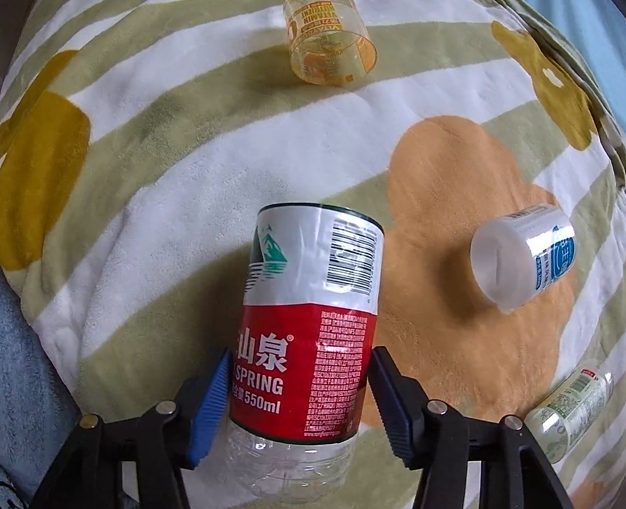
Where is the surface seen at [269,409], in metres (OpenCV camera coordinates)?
(-0.014, 0.052, 0.082)

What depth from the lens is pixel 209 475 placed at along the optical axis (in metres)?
0.114

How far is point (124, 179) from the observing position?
0.422ft

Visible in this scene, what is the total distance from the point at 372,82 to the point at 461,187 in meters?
0.096

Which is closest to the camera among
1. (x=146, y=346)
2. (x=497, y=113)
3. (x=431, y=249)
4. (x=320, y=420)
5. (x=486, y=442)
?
(x=486, y=442)

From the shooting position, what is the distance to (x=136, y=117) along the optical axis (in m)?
0.136

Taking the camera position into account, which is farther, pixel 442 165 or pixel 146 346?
pixel 442 165

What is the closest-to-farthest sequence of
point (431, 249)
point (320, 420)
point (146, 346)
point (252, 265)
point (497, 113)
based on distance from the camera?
point (320, 420) → point (252, 265) → point (146, 346) → point (431, 249) → point (497, 113)

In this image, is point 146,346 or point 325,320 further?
point 146,346

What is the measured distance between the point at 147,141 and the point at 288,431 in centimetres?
16.6

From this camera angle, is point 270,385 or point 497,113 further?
point 497,113

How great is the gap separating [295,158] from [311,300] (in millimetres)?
90

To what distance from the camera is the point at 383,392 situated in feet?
0.280

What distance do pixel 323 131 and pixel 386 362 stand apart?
0.420ft

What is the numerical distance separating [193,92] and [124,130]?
0.165ft

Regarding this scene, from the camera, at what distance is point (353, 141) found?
15.5 centimetres

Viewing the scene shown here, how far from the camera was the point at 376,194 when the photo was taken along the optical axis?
152 mm

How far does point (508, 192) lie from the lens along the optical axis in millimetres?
175

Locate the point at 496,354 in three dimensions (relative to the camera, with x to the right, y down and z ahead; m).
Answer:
(0.125, 0.063, 0.148)

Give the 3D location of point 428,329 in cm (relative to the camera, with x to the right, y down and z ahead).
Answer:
(6.7, 4.1, 14.5)

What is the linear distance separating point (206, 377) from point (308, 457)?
4.6 cm

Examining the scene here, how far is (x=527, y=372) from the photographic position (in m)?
0.149

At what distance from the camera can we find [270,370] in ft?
0.278
